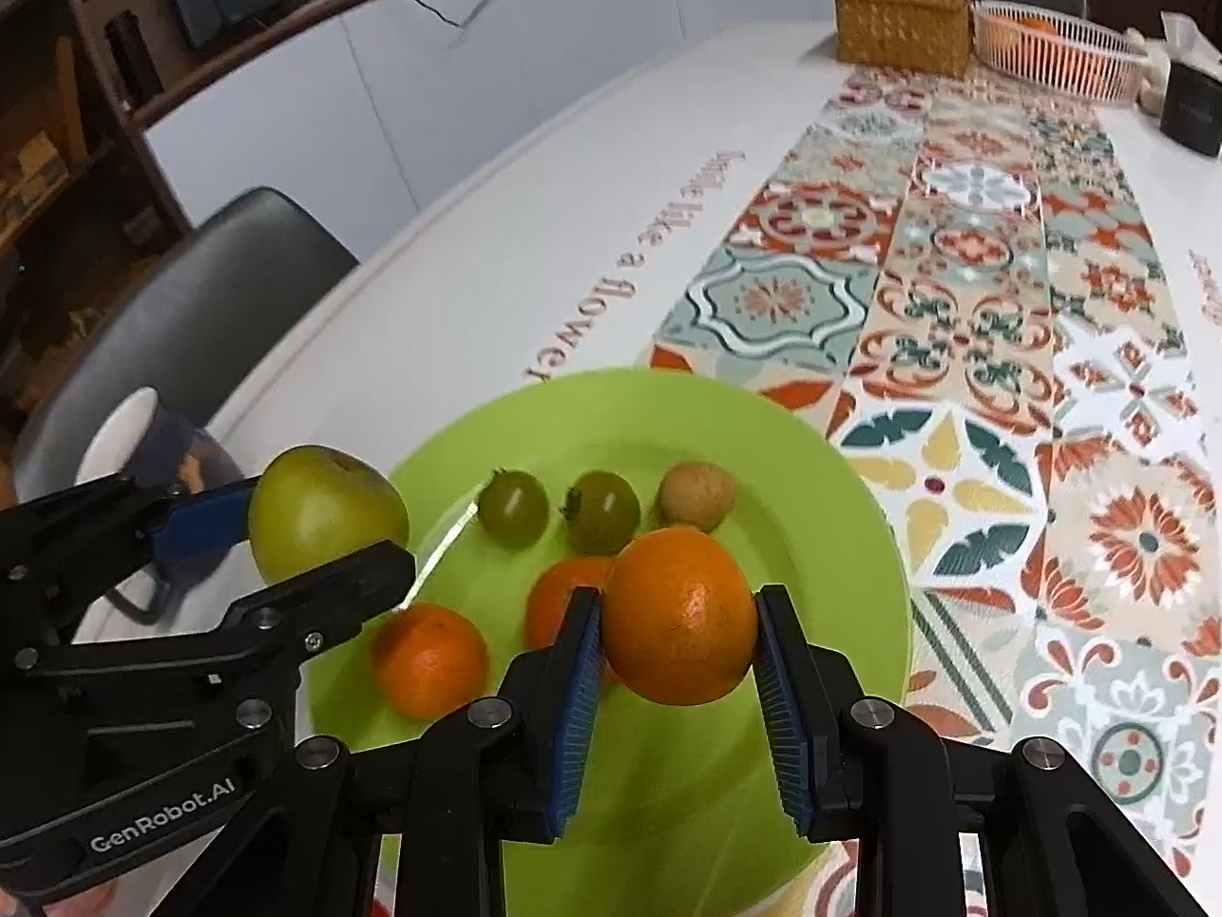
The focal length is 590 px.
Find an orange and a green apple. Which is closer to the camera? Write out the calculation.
Orange: pixel (677, 607), depth ≈ 9.6 cm
Green apple: pixel (318, 505), depth ≈ 12.9 cm
Compare the depths: 9.6 < 12.9
Closer: orange
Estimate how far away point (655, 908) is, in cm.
12.2
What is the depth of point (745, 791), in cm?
14.6
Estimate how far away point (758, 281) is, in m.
0.310
